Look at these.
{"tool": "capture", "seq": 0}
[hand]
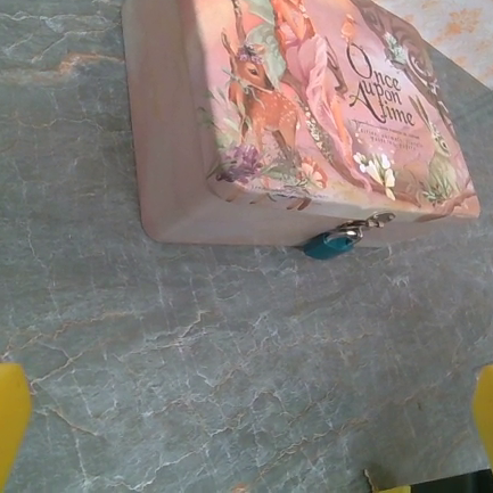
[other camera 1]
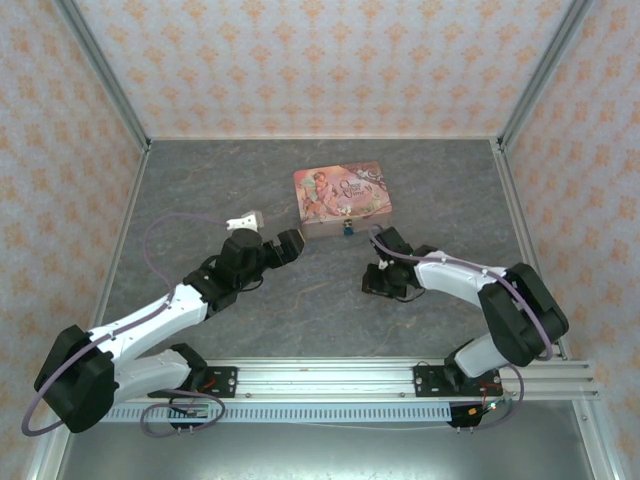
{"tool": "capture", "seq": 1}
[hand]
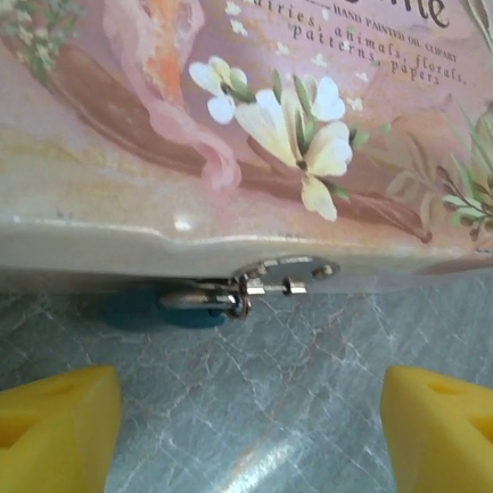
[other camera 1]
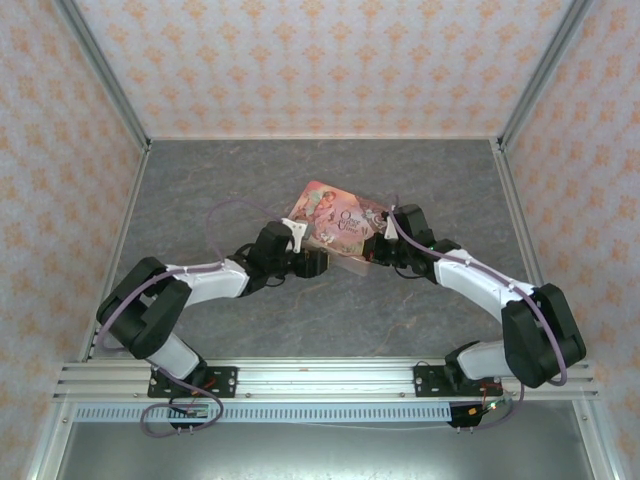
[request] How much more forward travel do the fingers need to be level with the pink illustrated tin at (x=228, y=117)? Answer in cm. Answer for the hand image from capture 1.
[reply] 0.8
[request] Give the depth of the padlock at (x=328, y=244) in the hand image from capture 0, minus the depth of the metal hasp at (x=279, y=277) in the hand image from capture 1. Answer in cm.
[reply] 20.0
